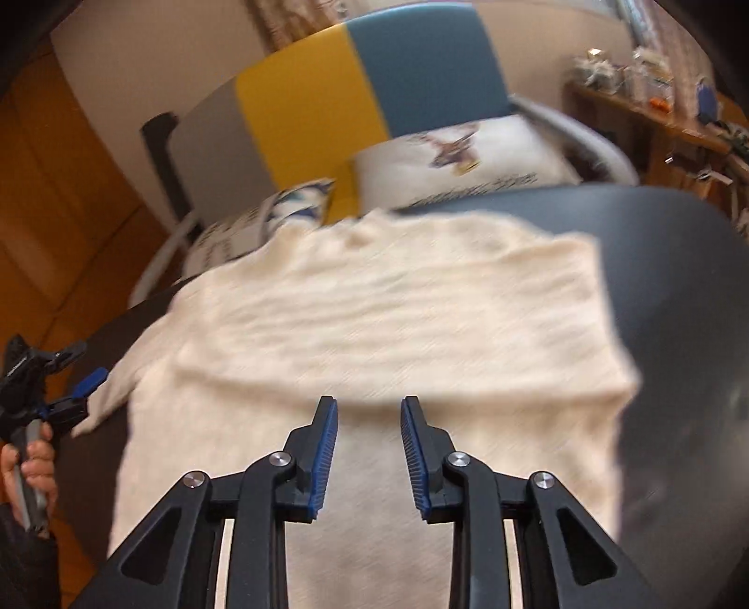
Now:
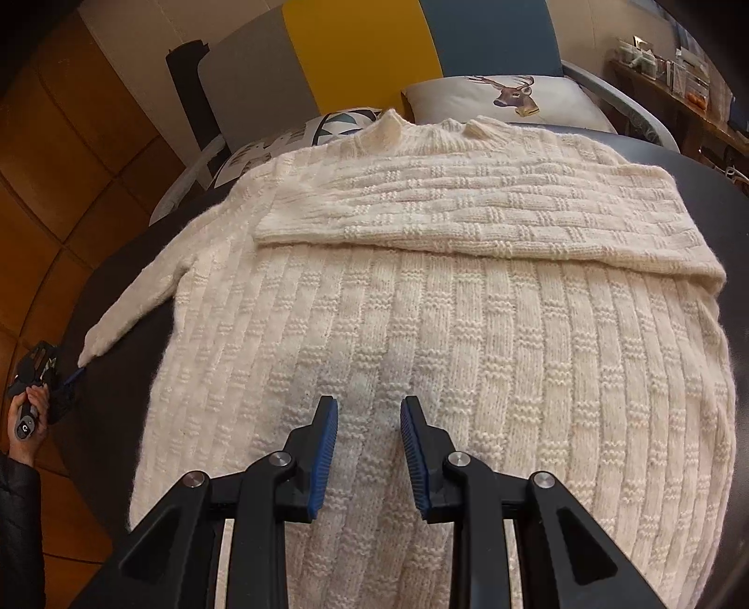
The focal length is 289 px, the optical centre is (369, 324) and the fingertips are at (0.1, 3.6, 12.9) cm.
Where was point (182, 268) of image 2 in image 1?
[137, 378]
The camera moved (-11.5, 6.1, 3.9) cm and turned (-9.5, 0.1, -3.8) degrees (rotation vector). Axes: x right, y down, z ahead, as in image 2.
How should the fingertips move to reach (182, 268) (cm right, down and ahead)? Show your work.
In image 1: (137, 378)
Lens distortion: too large to triangulate
Estimated depth ≈ 24.5 cm
Right of the camera ≈ -19.0 cm
Down from the camera ≈ -5.6 cm
Offset = (right, down, depth) − fingertips = (-19.0, -5.6, 24.5) − (0.1, 3.6, 12.9) = (-19.1, -9.2, 11.6) cm
Between the fingers? no
